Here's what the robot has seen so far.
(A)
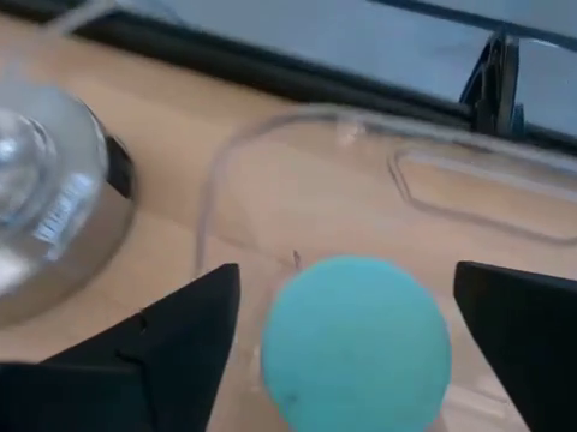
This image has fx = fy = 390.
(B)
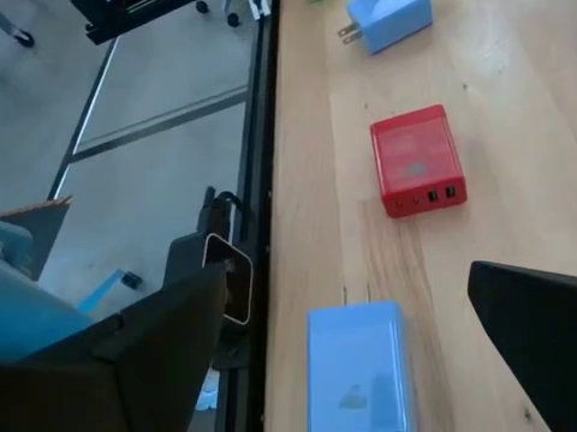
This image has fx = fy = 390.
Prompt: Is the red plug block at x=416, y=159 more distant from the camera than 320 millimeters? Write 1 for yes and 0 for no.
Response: 0

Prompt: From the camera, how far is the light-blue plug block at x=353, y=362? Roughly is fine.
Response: 174 millimeters.

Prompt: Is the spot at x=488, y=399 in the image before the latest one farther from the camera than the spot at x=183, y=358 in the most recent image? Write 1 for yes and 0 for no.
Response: 1

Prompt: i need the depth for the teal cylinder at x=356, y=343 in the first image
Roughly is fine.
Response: 89 millimeters.

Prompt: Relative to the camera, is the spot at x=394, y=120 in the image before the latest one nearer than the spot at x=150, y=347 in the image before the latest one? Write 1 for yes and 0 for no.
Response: 0

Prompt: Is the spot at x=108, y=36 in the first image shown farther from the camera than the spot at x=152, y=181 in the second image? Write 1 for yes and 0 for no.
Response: 0

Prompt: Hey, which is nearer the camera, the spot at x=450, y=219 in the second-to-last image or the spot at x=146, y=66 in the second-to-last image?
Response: The spot at x=450, y=219 in the second-to-last image.

